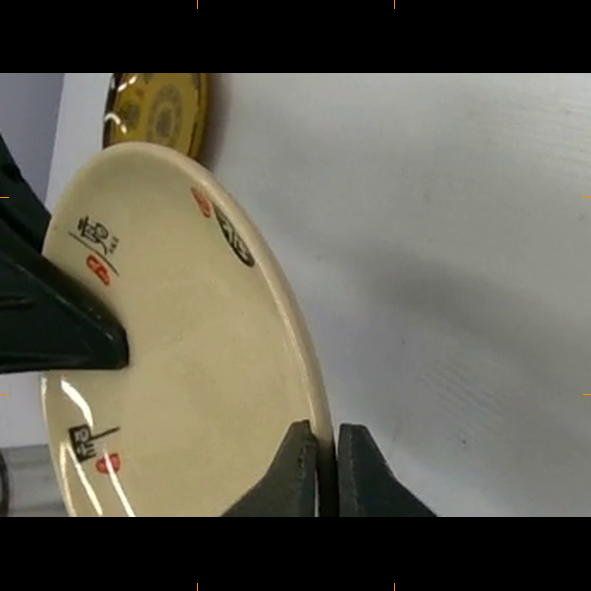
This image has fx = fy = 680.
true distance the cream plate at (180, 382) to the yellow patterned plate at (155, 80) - 0.355 meters
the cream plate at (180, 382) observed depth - 0.209 meters
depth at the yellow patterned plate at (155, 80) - 0.506 meters
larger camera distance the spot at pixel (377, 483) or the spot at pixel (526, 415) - the spot at pixel (526, 415)
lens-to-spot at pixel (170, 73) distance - 0.489 meters
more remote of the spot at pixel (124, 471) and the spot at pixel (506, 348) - the spot at pixel (506, 348)
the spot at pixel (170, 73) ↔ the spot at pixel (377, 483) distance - 0.439 meters
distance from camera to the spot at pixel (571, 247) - 0.246 meters
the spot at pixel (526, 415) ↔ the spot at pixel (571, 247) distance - 0.066 meters
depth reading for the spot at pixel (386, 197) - 0.324 meters
